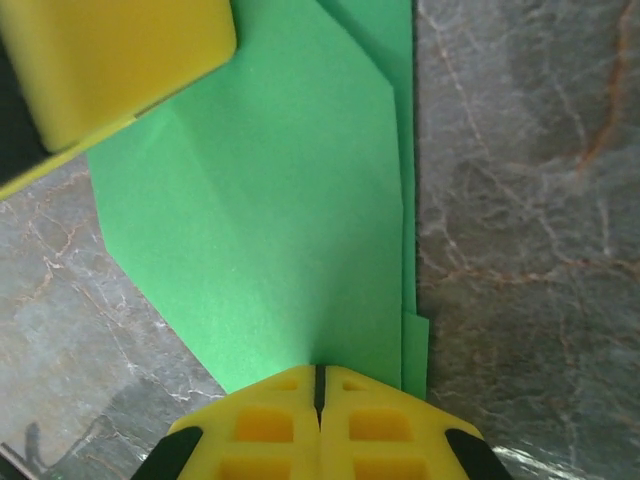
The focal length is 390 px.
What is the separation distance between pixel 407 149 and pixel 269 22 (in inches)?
1.27

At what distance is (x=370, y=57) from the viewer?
60mm

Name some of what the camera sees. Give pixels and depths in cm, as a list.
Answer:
- paper (270, 220): 8.3 cm

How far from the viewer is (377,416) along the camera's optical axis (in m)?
0.071

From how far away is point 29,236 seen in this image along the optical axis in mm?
155

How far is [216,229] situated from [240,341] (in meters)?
0.032

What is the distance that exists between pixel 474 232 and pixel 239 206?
0.049m

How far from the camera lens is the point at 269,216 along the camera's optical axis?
0.271 feet

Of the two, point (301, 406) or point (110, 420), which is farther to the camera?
point (110, 420)

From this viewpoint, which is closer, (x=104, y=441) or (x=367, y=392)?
(x=367, y=392)

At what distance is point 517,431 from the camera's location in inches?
2.85

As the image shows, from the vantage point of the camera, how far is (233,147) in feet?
0.266

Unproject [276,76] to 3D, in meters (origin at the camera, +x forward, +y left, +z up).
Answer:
(0.070, 0.008, 0.029)

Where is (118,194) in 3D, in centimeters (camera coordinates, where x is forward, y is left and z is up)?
(11.1, 5.9, 1.2)

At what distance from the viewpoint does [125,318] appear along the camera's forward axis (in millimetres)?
138

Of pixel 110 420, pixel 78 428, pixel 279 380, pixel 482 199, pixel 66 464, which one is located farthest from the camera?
pixel 66 464

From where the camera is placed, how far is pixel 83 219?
12.8cm

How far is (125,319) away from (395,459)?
0.115m
